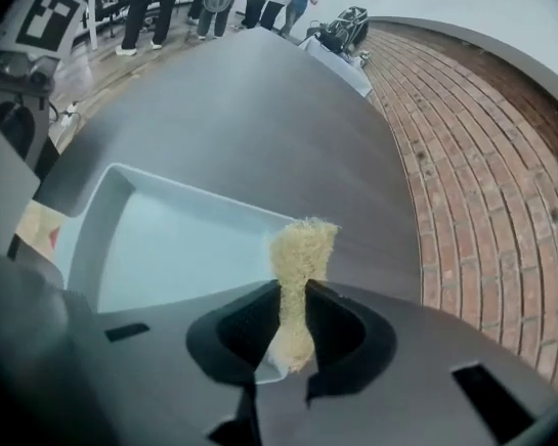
Could you check if the surface at x=421, y=304 is closer to the camera than 0.14 metres?
no
Am I right that the surface at x=362, y=170 is closer to the camera than the surface at x=413, y=90, or not?
yes
the surface at x=412, y=109 further than 0.3 metres from cam
yes
